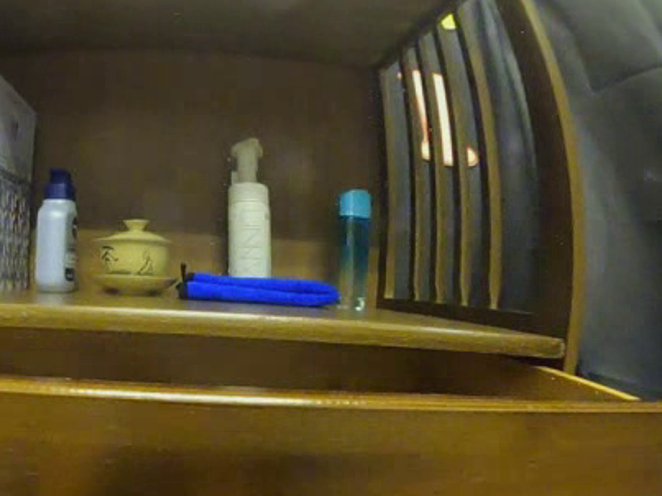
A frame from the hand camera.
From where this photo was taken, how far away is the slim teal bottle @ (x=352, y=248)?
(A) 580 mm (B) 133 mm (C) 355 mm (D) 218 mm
A
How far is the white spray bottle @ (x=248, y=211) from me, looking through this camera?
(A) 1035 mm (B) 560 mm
B
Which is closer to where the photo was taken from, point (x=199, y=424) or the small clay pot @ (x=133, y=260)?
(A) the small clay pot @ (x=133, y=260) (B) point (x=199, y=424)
B
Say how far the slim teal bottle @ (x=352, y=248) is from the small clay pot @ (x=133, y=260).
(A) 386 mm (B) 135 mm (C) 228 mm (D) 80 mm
C
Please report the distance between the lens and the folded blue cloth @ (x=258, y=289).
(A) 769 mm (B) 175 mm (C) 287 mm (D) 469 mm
D
